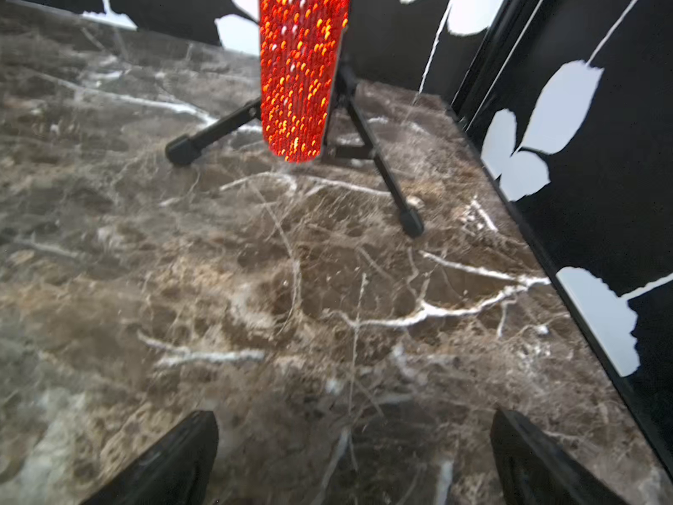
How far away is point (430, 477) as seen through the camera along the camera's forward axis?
132 millimetres

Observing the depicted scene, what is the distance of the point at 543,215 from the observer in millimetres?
332

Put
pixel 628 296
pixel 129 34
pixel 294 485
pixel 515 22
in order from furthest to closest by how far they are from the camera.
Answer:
pixel 515 22 > pixel 129 34 > pixel 628 296 > pixel 294 485

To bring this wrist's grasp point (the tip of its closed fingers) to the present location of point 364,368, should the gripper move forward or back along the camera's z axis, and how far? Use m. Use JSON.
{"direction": "forward", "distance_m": 0.063}

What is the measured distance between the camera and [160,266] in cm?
16.8

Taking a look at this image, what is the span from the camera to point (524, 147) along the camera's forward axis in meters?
0.361

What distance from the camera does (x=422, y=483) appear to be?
13.0 centimetres

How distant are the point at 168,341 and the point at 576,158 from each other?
1.317ft

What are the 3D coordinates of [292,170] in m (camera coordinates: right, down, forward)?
(-0.036, -0.065, 0.244)

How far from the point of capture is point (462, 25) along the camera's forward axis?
379 mm

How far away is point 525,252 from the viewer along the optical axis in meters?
0.249

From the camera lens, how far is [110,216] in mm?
180

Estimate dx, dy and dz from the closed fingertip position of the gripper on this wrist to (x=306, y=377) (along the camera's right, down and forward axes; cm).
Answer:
(-2.1, 0.8, 5.4)

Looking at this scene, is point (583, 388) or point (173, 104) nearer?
point (583, 388)

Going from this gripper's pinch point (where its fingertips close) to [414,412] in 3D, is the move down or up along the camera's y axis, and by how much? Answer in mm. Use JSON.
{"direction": "down", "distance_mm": 27}

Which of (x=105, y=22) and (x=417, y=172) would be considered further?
(x=105, y=22)

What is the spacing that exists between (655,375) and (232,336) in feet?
1.111

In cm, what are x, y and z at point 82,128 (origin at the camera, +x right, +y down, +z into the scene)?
(-18.6, -8.5, 22.0)

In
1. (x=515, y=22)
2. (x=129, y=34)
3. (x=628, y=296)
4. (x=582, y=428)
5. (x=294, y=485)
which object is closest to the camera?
(x=294, y=485)

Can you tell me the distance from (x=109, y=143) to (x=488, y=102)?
467 mm

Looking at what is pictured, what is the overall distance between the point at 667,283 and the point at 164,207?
0.393 meters

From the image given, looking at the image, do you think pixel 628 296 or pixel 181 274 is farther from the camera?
pixel 628 296

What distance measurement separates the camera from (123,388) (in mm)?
130

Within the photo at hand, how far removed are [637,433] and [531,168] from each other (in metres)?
0.281

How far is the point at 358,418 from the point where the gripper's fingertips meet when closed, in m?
0.054

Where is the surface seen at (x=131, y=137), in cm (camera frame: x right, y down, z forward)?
(-15.5, -8.1, 22.5)

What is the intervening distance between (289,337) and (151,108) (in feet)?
0.737
